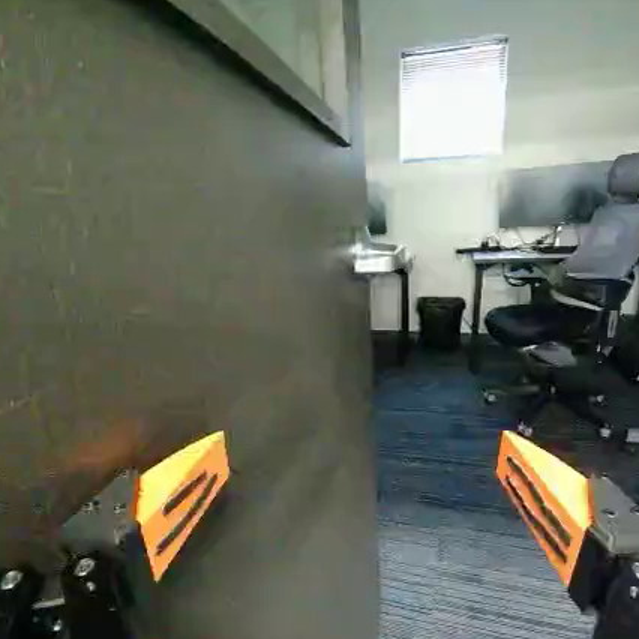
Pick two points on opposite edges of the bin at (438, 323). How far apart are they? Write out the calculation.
Physical size ≈ 31.5 cm
Edge pixels: (419, 322), (460, 325)
Size in the image = √((460 - 419)² + (325 - 322)²) = 41 px
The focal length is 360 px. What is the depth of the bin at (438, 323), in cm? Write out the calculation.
Depth = focal length · physical size / size in the image = 360 · 31.5 / 41 = 276.6 cm
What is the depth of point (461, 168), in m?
2.60
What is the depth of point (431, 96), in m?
2.49
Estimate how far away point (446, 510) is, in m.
1.35
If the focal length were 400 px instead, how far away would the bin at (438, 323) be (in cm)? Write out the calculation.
Depth = focal length · physical size / size in the image = 400 · 31.5 / 41 = 307.3 cm
